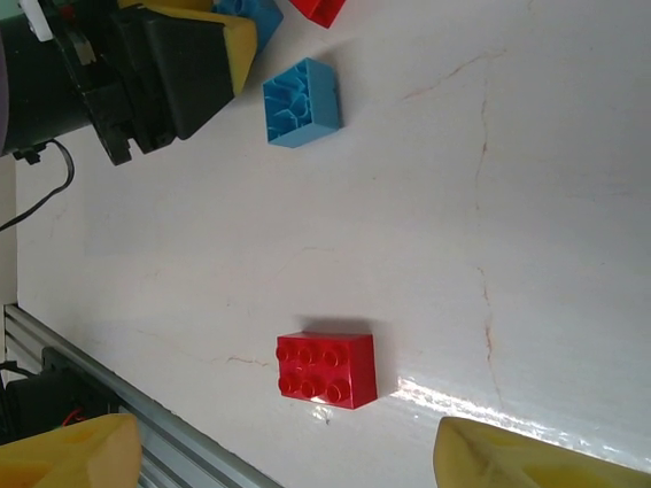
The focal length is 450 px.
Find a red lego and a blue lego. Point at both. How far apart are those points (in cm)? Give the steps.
Red lego: at (323, 368), depth ≈ 21.6 cm
Blue lego: at (300, 98), depth ≈ 22.4 cm
Gap in the image plane ≈ 13.3 cm
Depth gap = 22.4 − 21.6 = 0.8 cm
Distance = √(gap in the image plane² + depth gap²) = √(13.3² + 0.8²) = 13.3 cm
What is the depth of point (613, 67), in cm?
14.4
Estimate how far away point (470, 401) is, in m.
0.18
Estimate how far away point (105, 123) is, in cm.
21.3
